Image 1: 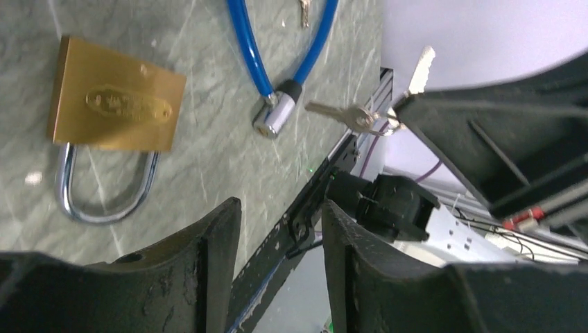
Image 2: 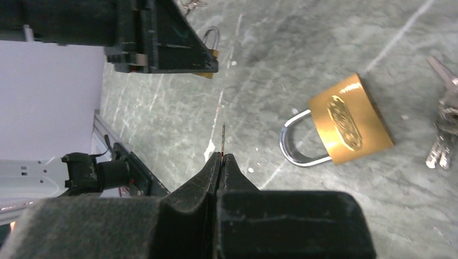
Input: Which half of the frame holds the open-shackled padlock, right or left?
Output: right
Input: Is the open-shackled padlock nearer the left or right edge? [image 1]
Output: left
